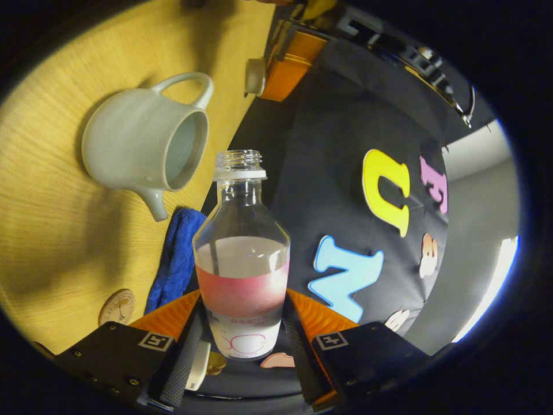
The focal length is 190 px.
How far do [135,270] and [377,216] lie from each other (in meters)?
0.671

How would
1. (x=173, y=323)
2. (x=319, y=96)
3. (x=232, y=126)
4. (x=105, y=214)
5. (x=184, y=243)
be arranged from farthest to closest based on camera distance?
(x=319, y=96) > (x=232, y=126) > (x=184, y=243) > (x=105, y=214) > (x=173, y=323)

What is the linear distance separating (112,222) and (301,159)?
20.04 inches

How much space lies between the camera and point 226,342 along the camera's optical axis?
0.094m

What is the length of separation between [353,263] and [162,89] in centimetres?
63.7

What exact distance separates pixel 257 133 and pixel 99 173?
520 millimetres

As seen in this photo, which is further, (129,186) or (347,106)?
(347,106)

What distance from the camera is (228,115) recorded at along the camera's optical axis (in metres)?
0.397

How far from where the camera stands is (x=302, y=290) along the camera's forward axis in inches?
18.97

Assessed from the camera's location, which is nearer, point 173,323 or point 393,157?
point 173,323

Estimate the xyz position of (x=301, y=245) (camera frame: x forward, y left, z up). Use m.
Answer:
(0.496, -0.072, -0.119)

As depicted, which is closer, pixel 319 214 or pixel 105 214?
pixel 105 214

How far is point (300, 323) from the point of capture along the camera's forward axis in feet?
0.275

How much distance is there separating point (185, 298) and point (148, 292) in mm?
237

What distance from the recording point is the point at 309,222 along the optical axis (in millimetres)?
511

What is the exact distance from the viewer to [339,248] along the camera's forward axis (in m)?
0.526

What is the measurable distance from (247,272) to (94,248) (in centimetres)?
16.0

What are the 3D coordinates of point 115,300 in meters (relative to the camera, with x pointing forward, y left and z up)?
(0.128, 0.189, -0.131)

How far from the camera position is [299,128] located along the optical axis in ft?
1.831

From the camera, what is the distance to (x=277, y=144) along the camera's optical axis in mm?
534

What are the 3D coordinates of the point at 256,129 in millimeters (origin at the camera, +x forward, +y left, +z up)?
(533, 54, 281)

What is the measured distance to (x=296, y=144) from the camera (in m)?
0.545

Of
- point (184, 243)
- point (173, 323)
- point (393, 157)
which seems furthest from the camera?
point (393, 157)
